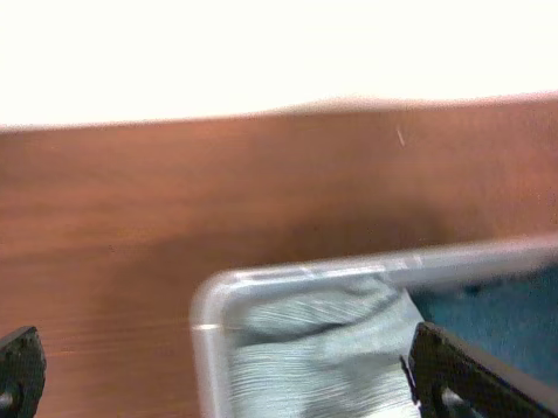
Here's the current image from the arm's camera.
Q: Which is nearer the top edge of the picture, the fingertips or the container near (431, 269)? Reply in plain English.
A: The container near (431, 269) is closer to the top edge than the fingertips.
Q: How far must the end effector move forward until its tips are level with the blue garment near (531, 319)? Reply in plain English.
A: 13.9 cm along the approach axis.
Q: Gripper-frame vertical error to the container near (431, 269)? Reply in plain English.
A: The gripper's vertical error to the container near (431, 269), expressed in its own frame, is 9.0 cm down.
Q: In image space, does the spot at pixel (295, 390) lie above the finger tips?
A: No.
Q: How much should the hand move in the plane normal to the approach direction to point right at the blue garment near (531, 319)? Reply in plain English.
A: It's 21.7 cm right and 11.7 cm down in the gripper's frame.
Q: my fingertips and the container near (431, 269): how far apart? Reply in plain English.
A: The gap is 23.9 cm.
